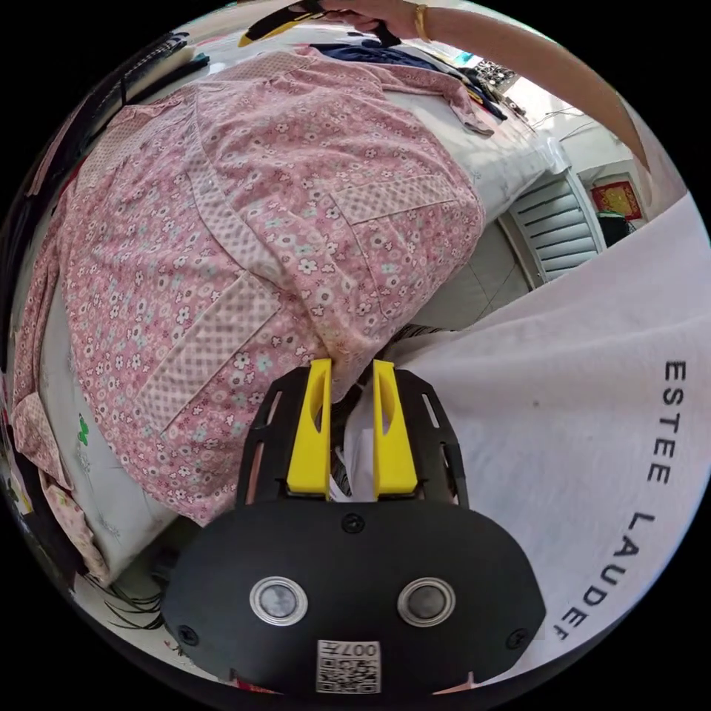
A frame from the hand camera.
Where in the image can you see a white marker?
I can't find the white marker in this picture.
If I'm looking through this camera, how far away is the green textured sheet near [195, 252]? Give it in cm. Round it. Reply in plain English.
I can't answer that: there isn't a green textured sheet in the photo.
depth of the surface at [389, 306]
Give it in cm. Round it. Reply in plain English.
The scene depth at the surface at [389, 306] is 21cm.
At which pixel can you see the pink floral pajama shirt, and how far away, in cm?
[244, 222], 14cm
